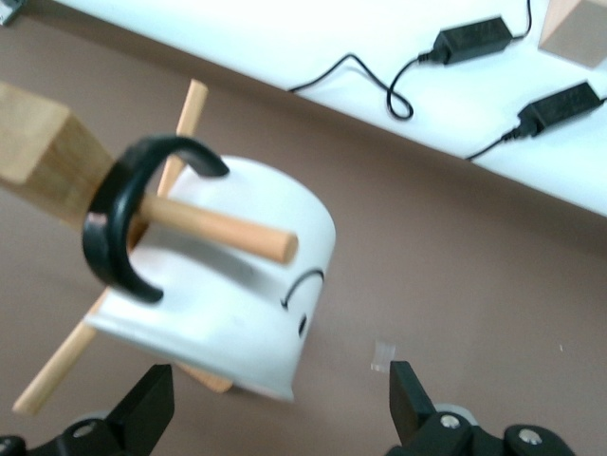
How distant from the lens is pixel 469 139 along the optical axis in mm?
524

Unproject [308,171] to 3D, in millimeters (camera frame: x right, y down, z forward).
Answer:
(3, -78, 474)

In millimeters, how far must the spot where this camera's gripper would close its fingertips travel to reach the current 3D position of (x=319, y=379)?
258

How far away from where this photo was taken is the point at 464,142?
0.522 m

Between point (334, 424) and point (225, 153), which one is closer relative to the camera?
point (334, 424)

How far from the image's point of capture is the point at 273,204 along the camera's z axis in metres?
0.154

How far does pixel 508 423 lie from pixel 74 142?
48.0 centimetres

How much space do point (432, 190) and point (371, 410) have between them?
27.8 cm

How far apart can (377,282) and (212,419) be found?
233 millimetres

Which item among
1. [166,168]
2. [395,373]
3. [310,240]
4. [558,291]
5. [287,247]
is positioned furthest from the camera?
[558,291]

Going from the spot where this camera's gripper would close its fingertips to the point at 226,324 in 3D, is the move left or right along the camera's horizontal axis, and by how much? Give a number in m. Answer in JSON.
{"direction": "left", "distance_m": 0.018}

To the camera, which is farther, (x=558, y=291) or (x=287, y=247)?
(x=558, y=291)

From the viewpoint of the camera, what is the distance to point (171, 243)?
14.0 centimetres

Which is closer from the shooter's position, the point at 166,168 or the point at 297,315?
the point at 297,315

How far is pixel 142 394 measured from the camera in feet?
0.407

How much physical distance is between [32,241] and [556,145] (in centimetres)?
70.4

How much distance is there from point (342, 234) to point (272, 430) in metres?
0.231

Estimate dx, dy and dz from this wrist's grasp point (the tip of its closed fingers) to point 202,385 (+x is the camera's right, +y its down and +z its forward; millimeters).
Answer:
(-100, 101, 225)

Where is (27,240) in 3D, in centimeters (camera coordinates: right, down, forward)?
(-32.2, 1.0, 41.9)

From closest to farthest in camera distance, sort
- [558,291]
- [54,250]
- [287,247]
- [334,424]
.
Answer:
1. [287,247]
2. [334,424]
3. [54,250]
4. [558,291]

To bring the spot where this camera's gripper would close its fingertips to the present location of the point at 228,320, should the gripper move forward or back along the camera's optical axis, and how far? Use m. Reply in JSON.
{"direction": "back", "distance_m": 0.032}

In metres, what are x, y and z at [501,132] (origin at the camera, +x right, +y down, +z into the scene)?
(0.283, -0.145, 0.531)

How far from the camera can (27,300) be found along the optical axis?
0.401m

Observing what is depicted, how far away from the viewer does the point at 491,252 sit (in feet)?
1.515

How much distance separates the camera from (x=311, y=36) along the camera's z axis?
0.547 metres

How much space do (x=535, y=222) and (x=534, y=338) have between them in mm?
149

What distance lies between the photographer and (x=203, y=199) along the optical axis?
15.1 cm
